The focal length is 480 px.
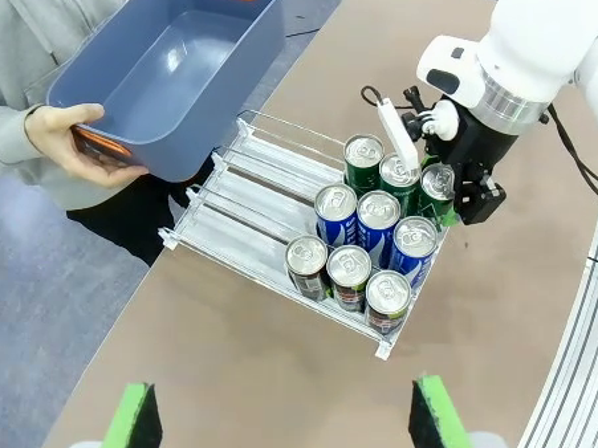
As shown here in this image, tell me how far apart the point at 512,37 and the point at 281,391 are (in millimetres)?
504

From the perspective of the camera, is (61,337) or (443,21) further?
(61,337)

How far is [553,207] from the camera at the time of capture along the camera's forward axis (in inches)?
26.64

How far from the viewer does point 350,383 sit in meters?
0.608

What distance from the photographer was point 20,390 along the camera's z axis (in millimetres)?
1528

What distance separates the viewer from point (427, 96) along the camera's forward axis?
0.792 meters

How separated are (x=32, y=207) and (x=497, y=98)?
2015mm

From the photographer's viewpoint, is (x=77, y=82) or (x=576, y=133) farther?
(x=576, y=133)

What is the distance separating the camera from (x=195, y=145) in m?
0.496

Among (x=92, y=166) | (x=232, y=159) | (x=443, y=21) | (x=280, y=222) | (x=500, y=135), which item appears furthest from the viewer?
(x=443, y=21)

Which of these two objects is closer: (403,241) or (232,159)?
(403,241)

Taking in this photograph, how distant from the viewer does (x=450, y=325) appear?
62.4 cm

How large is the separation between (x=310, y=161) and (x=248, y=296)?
0.237m

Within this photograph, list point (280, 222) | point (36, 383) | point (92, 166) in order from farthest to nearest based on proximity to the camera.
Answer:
point (36, 383), point (280, 222), point (92, 166)

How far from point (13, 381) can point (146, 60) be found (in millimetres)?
1545

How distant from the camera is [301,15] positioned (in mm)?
2191

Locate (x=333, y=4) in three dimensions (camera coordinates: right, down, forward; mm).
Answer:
(176, -1090, 2201)

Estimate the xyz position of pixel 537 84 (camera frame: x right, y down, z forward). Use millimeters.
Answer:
(208, -123, 369)

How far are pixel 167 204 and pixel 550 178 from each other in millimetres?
699

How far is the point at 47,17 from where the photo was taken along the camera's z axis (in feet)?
1.665

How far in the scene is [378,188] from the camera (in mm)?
628

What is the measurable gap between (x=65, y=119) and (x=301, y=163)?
39.2cm

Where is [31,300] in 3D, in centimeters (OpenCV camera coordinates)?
(-107.5, 30.0, 169.2)
